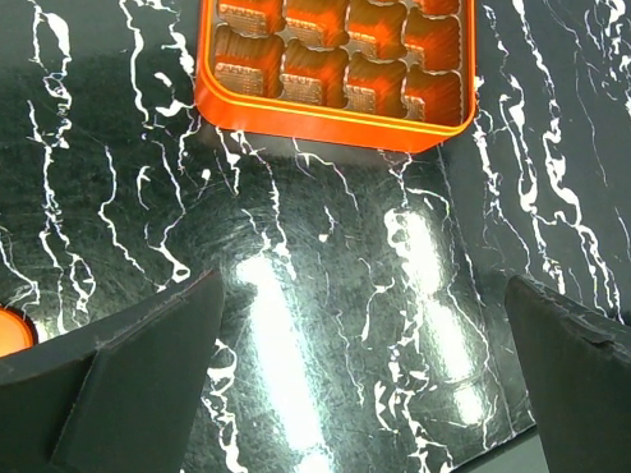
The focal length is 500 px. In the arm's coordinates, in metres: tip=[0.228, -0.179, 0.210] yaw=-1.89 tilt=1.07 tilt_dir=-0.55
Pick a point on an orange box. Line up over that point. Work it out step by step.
Orange box: at (311, 59)
Going straight down, the gripper lands at: (249, 293)
Offset right in the image ≈ 0.027 m
Offset up in the image ≈ 0.154 m
Image right, in the arm's axes = (cos(yaw), sin(yaw)) = (cos(-1.89), sin(-1.89)) = (-0.314, -0.949)
Image up, in the arm's axes = (-sin(yaw), cos(yaw)) = (0.949, -0.314)
Move = offset right * image right + offset up * image up = 0.027 * (-0.314, -0.949) + 0.154 * (0.949, -0.314) = (0.138, -0.074) m
New position = tip + move = (0.228, -0.179) + (0.138, -0.074) = (0.366, -0.253) m
Distance to move = sqrt(0.138^2 + (-0.074)^2) = 0.157 m
Lined up before moving (within 0.02 m)? 0.157 >= 0.02, so no
